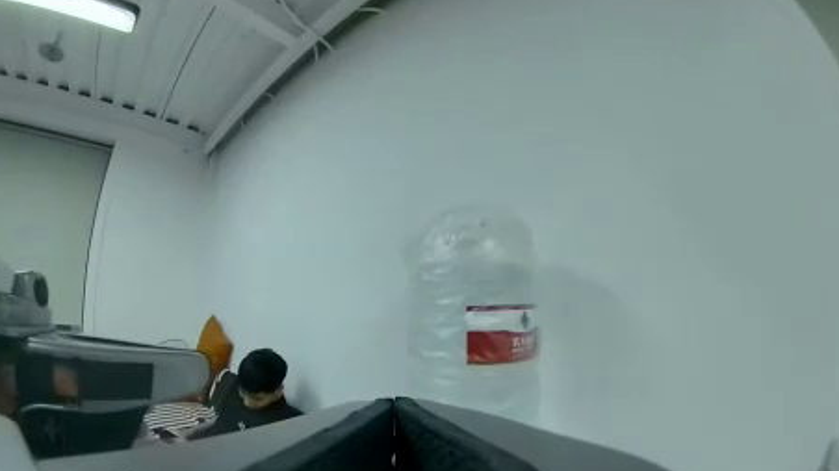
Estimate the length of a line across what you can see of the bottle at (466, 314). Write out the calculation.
Real size ≈ 24.0 cm
Edge pixels: (407, 314), (537, 314)
Apparent size = 537 − 407 = 130 px
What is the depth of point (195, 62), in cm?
157.5
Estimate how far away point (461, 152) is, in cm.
82.6
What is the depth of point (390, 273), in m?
0.936
